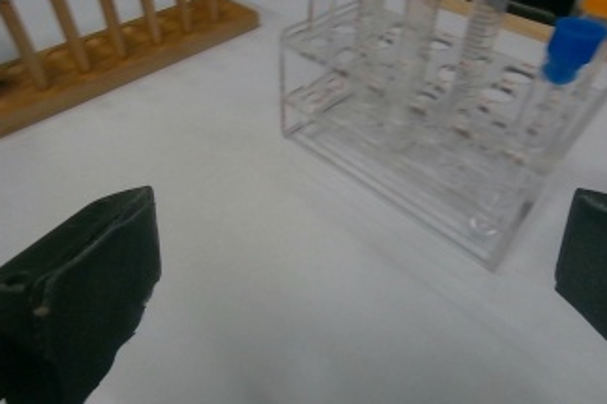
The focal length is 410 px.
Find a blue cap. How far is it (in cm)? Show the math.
Pixel: (579, 32)
Edges: (550, 40), (589, 59)
Size in pixels = sqrt((589 - 550)^2 + (59 - 40)^2) = 43 px
Actual size ≈ 1.4 cm
Depth = focal length * actual size / size in pixels = 410 * 1.4 / 43 = 13.3 cm
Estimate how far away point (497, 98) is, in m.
0.196
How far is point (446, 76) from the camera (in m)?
0.209
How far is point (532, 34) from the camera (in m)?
0.447
